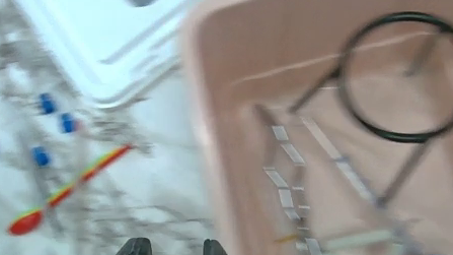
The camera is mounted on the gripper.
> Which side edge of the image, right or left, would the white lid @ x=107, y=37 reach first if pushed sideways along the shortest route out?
left
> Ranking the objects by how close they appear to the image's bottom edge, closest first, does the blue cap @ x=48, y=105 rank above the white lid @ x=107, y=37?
yes
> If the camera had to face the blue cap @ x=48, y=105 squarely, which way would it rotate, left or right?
left
